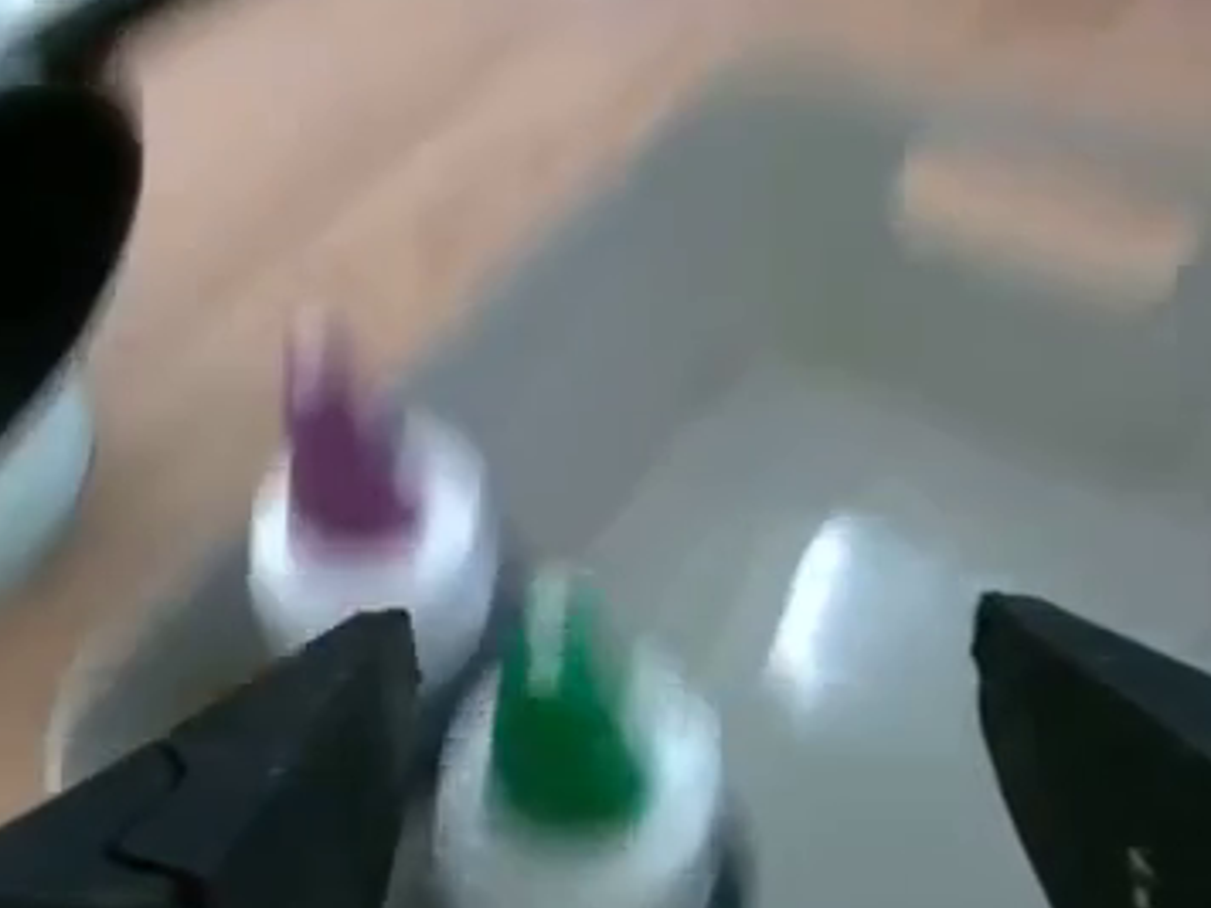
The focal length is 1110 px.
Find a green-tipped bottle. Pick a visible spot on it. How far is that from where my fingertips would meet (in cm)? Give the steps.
Where the fingertips would meet: pixel (688, 630), depth ≈ 11.0 cm
Green-tipped bottle: pixel (566, 770), depth ≈ 9.4 cm
Ahead = object depth − fingertip depth = 9.4 − 11.0 = -1.6 cm
Right of the fingertips ≈ -1.2 cm
Down from the fingertips ≈ 0.9 cm
Total distance = √(ahead² + right² + down²) = √((-1.6)² + (-1.2)² + 0.9²) = 2.2 cm
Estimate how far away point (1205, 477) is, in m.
0.230
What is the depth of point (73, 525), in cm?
26.9
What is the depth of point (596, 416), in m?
0.237
